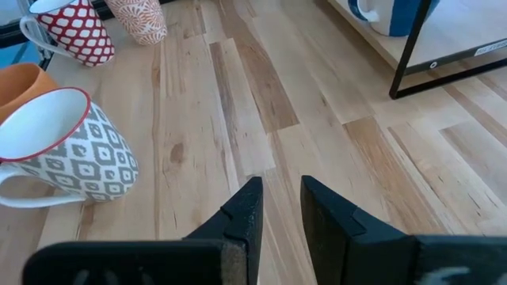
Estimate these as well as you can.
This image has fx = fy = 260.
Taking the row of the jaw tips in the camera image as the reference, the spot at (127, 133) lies above it.
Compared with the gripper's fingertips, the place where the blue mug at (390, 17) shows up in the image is higher.
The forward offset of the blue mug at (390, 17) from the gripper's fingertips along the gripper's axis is 220 mm.
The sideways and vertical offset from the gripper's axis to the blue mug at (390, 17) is 136 mm right and 87 mm up.
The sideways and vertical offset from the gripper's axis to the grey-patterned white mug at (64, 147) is 169 mm left and 21 mm down.
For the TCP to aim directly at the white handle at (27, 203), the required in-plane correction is 223 mm left and 78 mm down.
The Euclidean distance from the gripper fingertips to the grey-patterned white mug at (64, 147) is 196 mm.
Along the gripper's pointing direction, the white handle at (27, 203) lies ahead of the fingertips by 103 mm.
